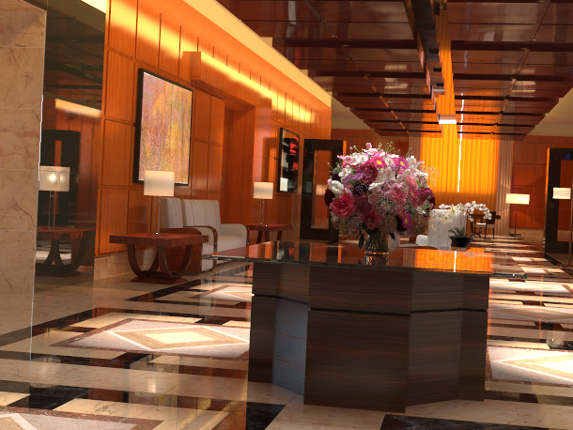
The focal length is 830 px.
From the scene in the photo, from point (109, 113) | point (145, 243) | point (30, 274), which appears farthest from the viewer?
point (109, 113)

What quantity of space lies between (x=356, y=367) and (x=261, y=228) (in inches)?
388

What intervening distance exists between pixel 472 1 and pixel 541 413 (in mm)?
5881

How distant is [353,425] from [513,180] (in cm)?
2813

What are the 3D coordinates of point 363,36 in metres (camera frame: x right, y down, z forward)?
(1.06, -2.44, 11.25)

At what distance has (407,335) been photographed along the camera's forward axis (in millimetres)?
4155

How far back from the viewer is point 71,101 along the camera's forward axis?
28.8 feet

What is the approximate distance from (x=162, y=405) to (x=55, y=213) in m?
4.83

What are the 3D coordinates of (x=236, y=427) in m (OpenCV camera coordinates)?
(-0.23, 0.96, 3.81)

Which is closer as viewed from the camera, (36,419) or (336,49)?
(36,419)

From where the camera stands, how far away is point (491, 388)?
4800mm

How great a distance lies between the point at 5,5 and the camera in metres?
7.98

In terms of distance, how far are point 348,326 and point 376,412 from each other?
45cm

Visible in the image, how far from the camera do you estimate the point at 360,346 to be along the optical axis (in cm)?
421

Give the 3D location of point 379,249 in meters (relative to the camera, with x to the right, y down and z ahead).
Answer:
(0.54, 0.20, 4.79)

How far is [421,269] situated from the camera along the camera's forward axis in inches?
157

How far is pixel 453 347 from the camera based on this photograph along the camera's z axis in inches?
176

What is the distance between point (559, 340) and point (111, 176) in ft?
18.4

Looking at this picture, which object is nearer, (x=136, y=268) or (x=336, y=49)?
(x=136, y=268)

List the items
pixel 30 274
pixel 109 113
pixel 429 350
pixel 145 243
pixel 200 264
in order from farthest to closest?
pixel 200 264 → pixel 109 113 → pixel 145 243 → pixel 30 274 → pixel 429 350

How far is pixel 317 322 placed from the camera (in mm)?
4251

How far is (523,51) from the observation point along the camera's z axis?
460 inches
